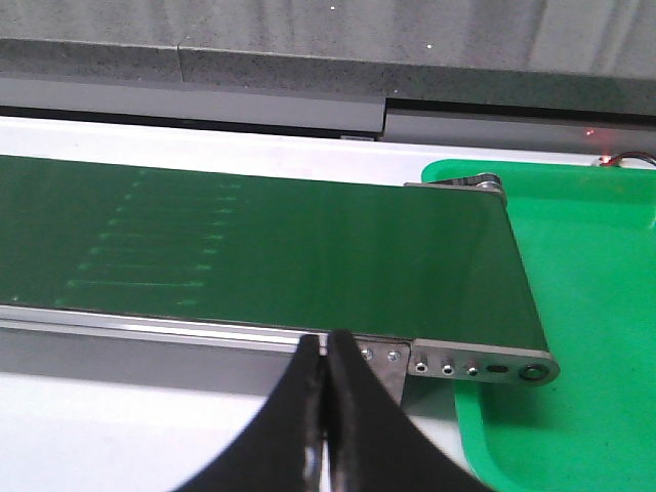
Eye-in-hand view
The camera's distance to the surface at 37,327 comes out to 30.0 cm.
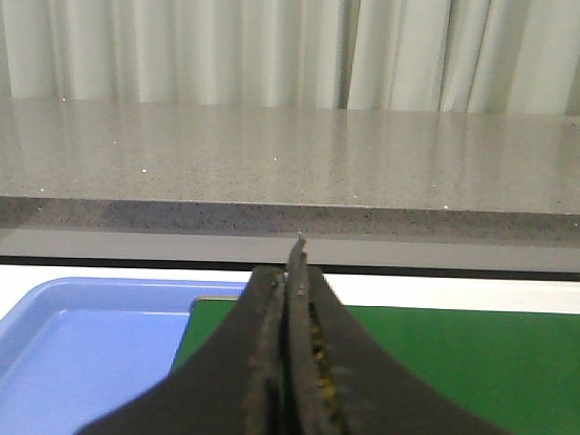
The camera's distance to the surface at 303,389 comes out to 7.9 cm.
